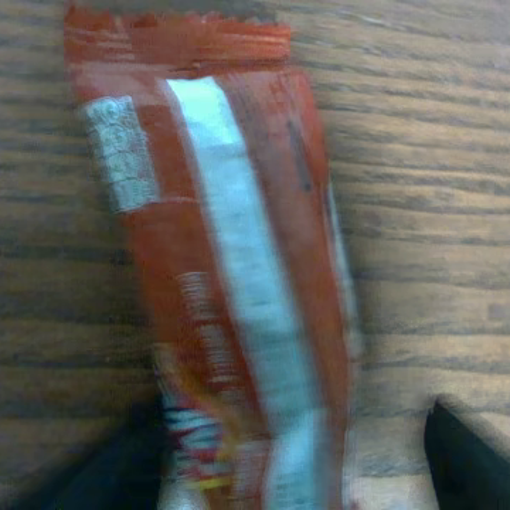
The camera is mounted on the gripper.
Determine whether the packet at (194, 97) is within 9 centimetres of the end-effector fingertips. yes
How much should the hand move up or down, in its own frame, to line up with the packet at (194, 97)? up by 6.2 centimetres
